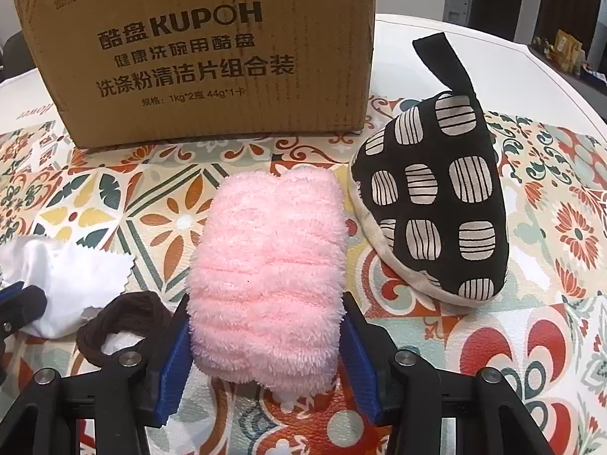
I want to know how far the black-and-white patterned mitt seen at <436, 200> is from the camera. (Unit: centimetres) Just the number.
10.9

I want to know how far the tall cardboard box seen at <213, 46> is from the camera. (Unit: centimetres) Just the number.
15.5

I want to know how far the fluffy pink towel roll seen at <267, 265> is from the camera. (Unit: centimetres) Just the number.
9.7

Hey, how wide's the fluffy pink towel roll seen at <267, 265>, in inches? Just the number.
2.1

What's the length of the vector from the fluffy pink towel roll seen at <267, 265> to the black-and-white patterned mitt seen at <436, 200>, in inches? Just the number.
2.8

